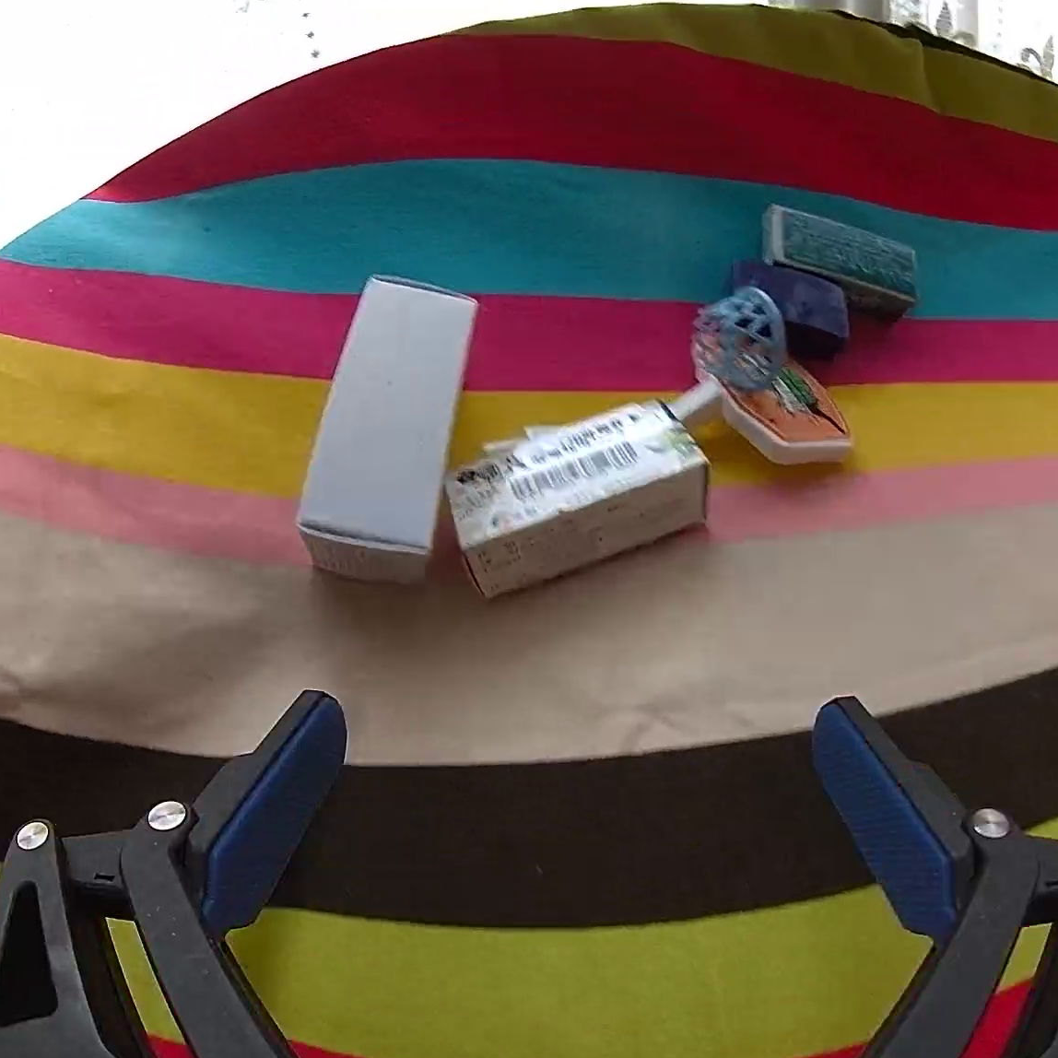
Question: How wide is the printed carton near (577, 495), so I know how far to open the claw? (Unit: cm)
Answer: ~4.2 centimeters

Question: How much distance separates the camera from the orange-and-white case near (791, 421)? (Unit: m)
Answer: ~0.175 meters

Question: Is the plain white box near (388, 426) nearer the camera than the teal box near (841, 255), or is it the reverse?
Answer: the plain white box

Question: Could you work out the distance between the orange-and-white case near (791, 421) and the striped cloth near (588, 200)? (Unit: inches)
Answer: ~5.1 inches

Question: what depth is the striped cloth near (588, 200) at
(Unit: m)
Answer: ~0.212 meters

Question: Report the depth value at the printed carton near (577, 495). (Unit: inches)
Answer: ~6.0 inches

